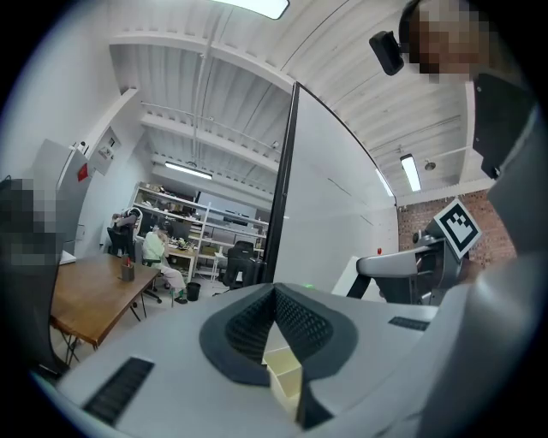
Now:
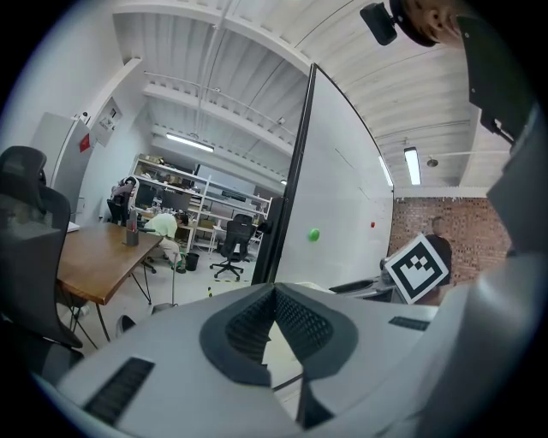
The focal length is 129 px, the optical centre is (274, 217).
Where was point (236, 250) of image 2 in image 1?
[239, 278]
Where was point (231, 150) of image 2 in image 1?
[230, 177]
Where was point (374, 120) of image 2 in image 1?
[366, 133]
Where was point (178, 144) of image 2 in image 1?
[177, 172]
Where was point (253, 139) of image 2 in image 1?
[249, 164]
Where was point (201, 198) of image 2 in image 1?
[202, 225]
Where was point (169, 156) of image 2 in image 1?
[169, 185]
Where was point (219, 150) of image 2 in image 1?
[218, 177]
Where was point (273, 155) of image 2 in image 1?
[270, 178]
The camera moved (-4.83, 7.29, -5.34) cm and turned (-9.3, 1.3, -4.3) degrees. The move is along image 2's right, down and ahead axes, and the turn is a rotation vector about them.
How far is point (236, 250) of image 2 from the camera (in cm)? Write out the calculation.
In image 1: (239, 278)
Lens distortion: small
With the camera's turn undone = (239, 278) rotated by (9.3, -1.3, 4.3) degrees = (234, 252)
Shift in x = 234 − 236 = -2 px, too small to triangulate
Depth by eye ≈ 248.5 cm
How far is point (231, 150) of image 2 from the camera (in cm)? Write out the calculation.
In image 1: (230, 177)
Lens distortion: too large to triangulate
Depth by eye ≈ 394.0 cm
